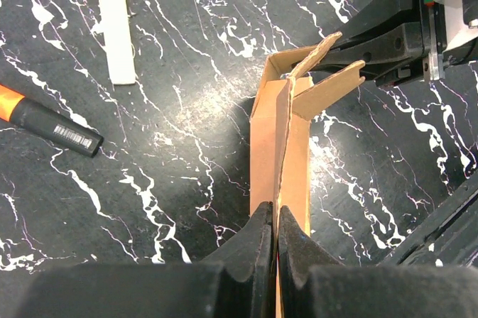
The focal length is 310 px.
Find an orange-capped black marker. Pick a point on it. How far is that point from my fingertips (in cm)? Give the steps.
Where the fingertips would meet: at (274, 209), depth ≈ 14.9 cm
Orange-capped black marker: at (13, 108), depth ≈ 27.4 cm
Ahead = object depth - fingertip depth = 27.4 - 14.9 = 12.5 cm
Right of the fingertips ≈ -23.8 cm
Down from the fingertips ≈ -7.7 cm
Distance = √(ahead² + right² + down²) = √(12.5² + (-23.8)² + (-7.7)²) = 28.0 cm
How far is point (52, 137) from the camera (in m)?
0.287
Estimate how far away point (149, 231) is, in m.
0.326
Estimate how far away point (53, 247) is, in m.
0.301
